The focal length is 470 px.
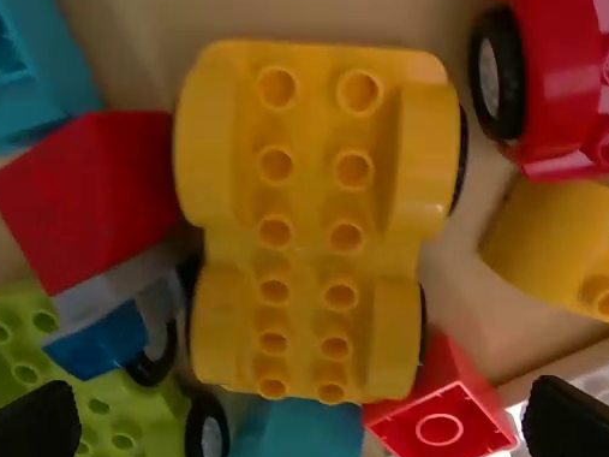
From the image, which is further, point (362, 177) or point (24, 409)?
point (362, 177)

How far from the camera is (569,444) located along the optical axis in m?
0.08

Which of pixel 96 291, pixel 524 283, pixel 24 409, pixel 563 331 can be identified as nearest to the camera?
pixel 24 409

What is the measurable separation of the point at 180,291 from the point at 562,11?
10.2 cm

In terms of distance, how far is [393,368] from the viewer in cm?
11.0

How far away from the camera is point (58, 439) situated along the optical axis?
0.284ft

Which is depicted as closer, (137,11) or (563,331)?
(137,11)

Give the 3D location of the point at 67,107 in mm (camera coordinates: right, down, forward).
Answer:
(-53, -27, 104)

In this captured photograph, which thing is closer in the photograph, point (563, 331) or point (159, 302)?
point (159, 302)

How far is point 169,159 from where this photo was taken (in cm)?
11.4

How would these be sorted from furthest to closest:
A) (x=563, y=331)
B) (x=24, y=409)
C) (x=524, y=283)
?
(x=563, y=331) → (x=524, y=283) → (x=24, y=409)

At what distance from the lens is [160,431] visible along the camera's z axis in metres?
0.14

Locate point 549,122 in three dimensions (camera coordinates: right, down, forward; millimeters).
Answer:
(47, -20, 90)

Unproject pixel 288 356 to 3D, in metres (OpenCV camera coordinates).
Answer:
(-0.004, 0.032, 0.117)

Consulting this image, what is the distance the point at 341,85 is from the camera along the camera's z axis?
9.4 centimetres

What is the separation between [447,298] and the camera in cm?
14.4

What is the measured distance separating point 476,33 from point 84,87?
9.0 centimetres

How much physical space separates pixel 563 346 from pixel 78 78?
158 mm

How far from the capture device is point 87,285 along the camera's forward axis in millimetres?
99

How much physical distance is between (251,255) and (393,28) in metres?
0.06

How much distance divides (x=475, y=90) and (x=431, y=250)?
4.8 cm

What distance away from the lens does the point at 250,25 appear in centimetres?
11.2

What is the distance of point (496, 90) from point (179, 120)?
6.4cm
